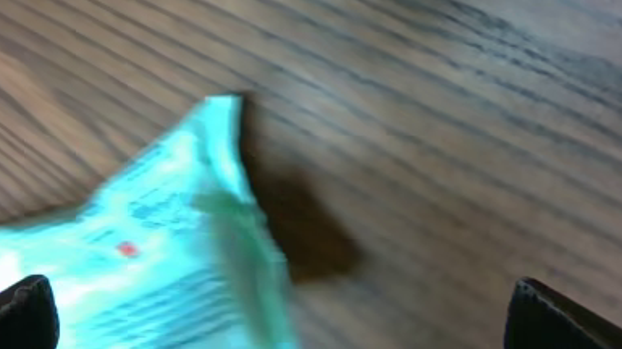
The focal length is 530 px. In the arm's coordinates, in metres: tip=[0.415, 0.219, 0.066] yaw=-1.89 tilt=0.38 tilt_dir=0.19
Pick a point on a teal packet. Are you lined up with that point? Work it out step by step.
Teal packet: at (159, 259)
Going straight down, the gripper lands at: (321, 205)
Gap right in the image: about -0.042 m
Gap up in the image: about -0.012 m
Image right, in the arm's axes = (cos(yaw), sin(yaw)) = (cos(-1.89), sin(-1.89)) = (-0.314, -0.949)
Image up, in the arm's axes = (-sin(yaw), cos(yaw)) = (0.949, -0.314)
Move = gap right * image right + gap up * image up = -0.042 * (-0.314, -0.949) + (-0.012) * (0.949, -0.314) = (0.002, 0.044) m
Goal = tip + move = (0.415, 0.219) + (0.002, 0.044) = (0.417, 0.263) m
Length of the move = sqrt(0.002^2 + 0.044^2) = 0.044 m
Lined up (within 0.02 m)? 0.044 >= 0.02, so no
